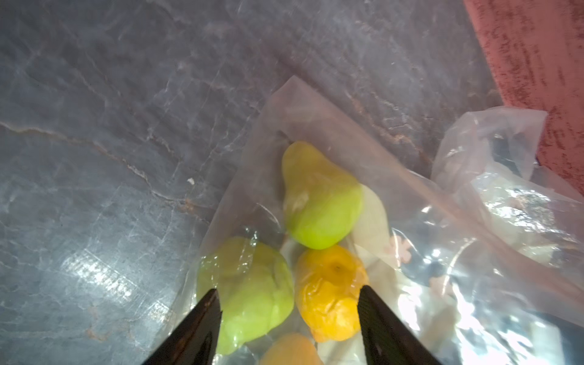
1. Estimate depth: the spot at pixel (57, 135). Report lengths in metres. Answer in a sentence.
The z-distance from the camera to the spot at pixel (57, 135) is 0.137 m.
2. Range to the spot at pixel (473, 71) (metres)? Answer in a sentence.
The camera is separated from the spot at pixel (473, 71) by 0.358 m.
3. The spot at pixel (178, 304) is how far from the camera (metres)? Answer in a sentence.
Along the camera's viewing axis, the spot at pixel (178, 304) is 0.166 m out.
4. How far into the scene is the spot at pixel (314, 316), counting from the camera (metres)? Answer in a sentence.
The z-distance from the camera to the spot at pixel (314, 316) is 0.156 m.
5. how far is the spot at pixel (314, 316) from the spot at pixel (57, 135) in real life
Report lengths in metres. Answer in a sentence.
As the crow flies, the spot at pixel (57, 135) to the spot at pixel (314, 316) is 0.215 m.
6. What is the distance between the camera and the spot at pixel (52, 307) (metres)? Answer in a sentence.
Looking through the camera, the spot at pixel (52, 307) is about 0.135 m away.
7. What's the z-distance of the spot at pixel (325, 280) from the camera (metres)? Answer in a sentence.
From the look of it, the spot at pixel (325, 280) is 0.159 m from the camera.
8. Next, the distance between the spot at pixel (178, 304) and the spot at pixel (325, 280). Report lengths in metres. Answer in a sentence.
Taking depth into account, the spot at pixel (178, 304) and the spot at pixel (325, 280) are 0.120 m apart.
